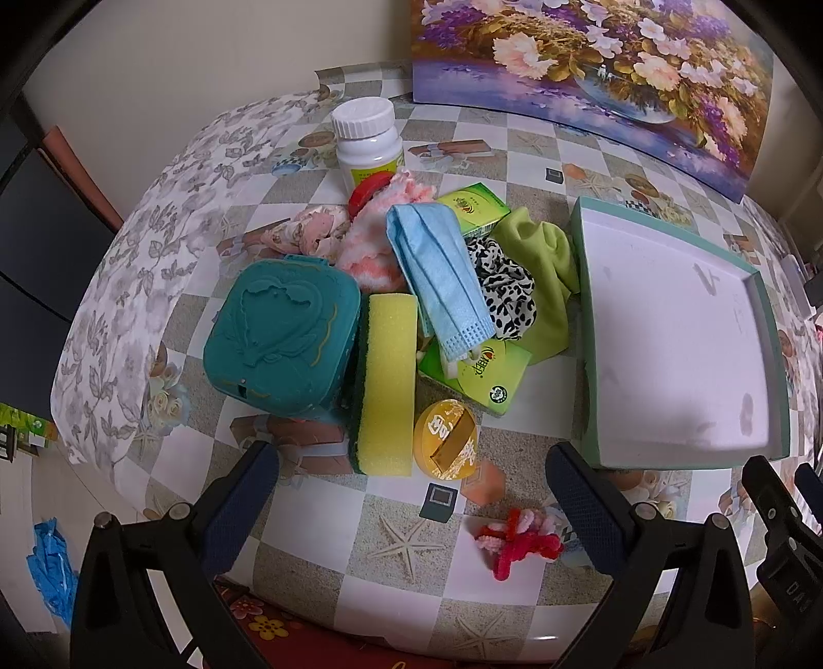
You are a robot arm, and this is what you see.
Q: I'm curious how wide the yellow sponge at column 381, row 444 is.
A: approximately 2.5 centimeters
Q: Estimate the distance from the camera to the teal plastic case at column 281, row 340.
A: approximately 14.3 centimeters
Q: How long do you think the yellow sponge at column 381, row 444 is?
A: approximately 9.0 centimeters
